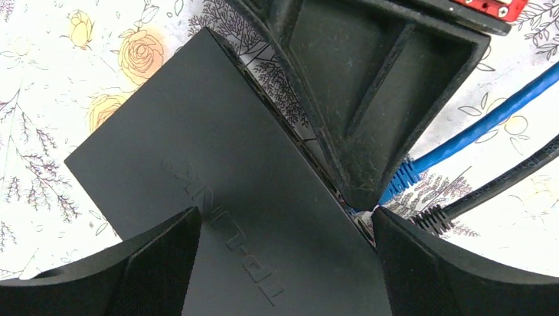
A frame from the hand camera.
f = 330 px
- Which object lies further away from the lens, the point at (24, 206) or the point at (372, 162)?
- The point at (24, 206)
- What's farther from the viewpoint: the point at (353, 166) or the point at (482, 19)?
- The point at (353, 166)
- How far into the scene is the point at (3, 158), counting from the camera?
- ~20.5 centimeters
